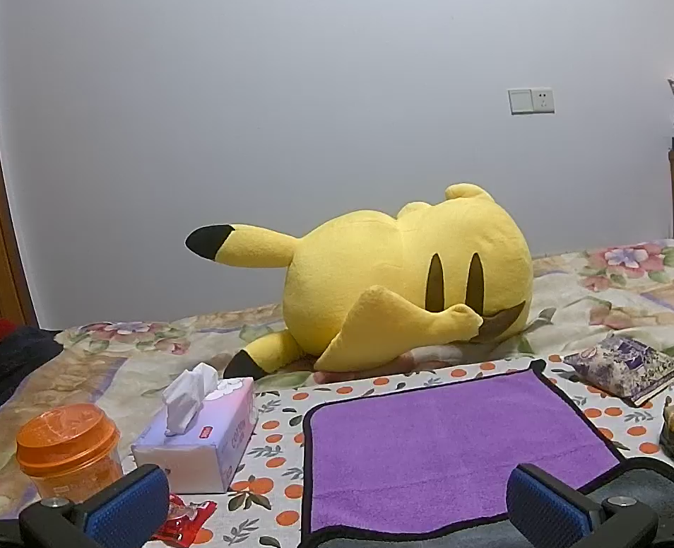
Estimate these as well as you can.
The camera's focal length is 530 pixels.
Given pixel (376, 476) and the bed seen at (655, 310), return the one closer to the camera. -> pixel (376, 476)
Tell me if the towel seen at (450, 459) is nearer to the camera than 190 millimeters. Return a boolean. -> false
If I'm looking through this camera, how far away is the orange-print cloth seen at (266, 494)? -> approximately 458 millimeters
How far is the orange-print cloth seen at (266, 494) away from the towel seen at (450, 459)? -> approximately 179 millimeters
